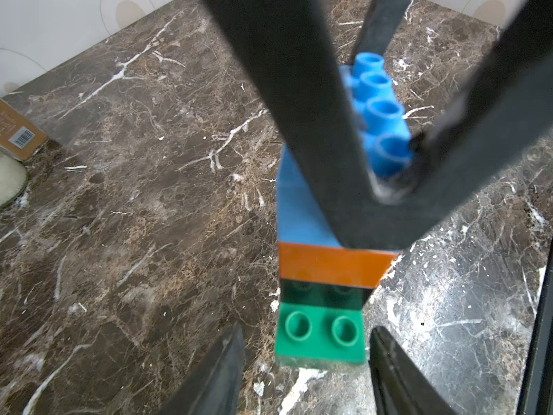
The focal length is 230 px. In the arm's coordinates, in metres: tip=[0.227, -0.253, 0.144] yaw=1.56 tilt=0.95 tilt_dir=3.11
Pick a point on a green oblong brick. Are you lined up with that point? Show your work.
Green oblong brick: at (320, 332)
Going straight down, the gripper lands at: (304, 339)
Offset right in the image ≈ 0.005 m
Offset up in the image ≈ 0.002 m
Image right, in the arm's axes = (cos(yaw), sin(yaw)) = (cos(1.56), sin(1.56)) = (0.011, 1.000)
Image up, in the arm's axes = (-sin(yaw), cos(yaw)) = (-1.000, 0.011)
Move = offset right × image right + offset up × image up = 0.005 × (0.011, 1.000) + 0.002 × (-1.000, 0.011) = (-0.002, 0.005) m
Goal = tip + move = (0.227, -0.253) + (-0.002, 0.005) = (0.225, -0.248) m
Distance to move = √((-0.002)² + 0.005²) = 0.005 m
Lined up (within 0.02 m)? 0.005 < 0.02, so yes
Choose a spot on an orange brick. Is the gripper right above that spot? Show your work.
Orange brick: at (335, 267)
Going straight down, the gripper lands at: (304, 339)
Offset right in the image ≈ 0.008 m
Offset up in the image ≈ 0.017 m
Image right, in the arm's axes = (cos(yaw), sin(yaw)) = (cos(1.56), sin(1.56)) = (0.011, 1.000)
Image up, in the arm's axes = (-sin(yaw), cos(yaw)) = (-1.000, 0.011)
Move = offset right × image right + offset up × image up = 0.008 × (0.011, 1.000) + 0.017 × (-1.000, 0.011) = (-0.017, 0.008) m
Goal = tip + move = (0.227, -0.253) + (-0.017, 0.008) = (0.210, -0.245) m
Distance to move = √((-0.017)² + 0.008²) = 0.019 m
Lined up (within 0.02 m)? 0.019 < 0.02, so yes
